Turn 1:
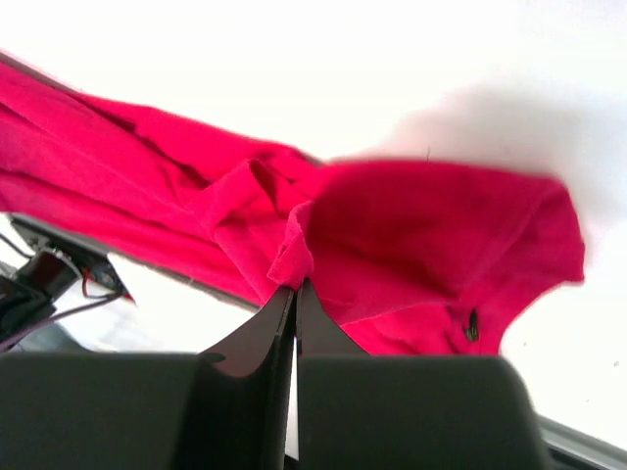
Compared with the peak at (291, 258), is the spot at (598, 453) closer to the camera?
no
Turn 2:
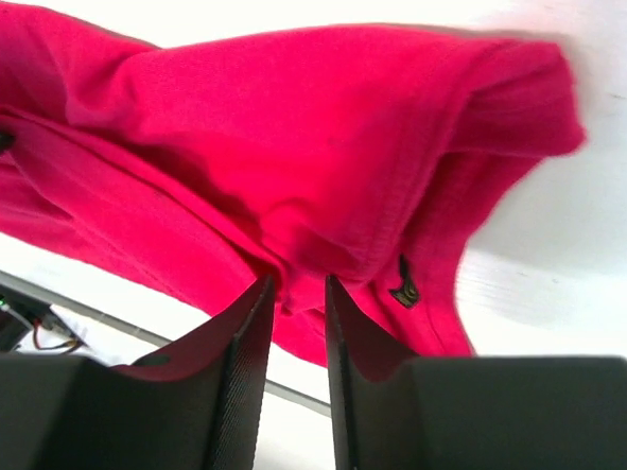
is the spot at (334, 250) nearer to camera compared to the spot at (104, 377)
no
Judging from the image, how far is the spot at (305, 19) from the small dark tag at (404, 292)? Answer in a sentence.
Between the spot at (305, 19) and the small dark tag at (404, 292), the distance is 11.4 cm.
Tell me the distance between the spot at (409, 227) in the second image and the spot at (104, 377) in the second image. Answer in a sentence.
The spot at (409, 227) in the second image and the spot at (104, 377) in the second image sit about 13.1 cm from each other.
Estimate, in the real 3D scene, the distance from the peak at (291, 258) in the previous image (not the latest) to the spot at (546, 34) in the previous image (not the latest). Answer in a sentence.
As the crow flies, the peak at (291, 258) in the previous image (not the latest) to the spot at (546, 34) in the previous image (not the latest) is 13.0 cm.
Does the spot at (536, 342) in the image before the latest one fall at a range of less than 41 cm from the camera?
yes
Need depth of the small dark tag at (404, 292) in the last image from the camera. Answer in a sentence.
The distance between the camera and the small dark tag at (404, 292) in the last image comes out to 18.0 cm.
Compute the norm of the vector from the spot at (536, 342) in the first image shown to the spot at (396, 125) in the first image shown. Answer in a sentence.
The actual distance between the spot at (536, 342) in the first image shown and the spot at (396, 125) in the first image shown is close to 18.8 cm.
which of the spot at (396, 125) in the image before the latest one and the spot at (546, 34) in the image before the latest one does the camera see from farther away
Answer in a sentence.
In terms of distance to the camera, between the spot at (396, 125) in the image before the latest one and the spot at (546, 34) in the image before the latest one the larger belongs to the spot at (396, 125) in the image before the latest one.
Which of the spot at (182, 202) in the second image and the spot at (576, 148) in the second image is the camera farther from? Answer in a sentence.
Given the spot at (182, 202) in the second image and the spot at (576, 148) in the second image, the farther one from the lens is the spot at (182, 202) in the second image.
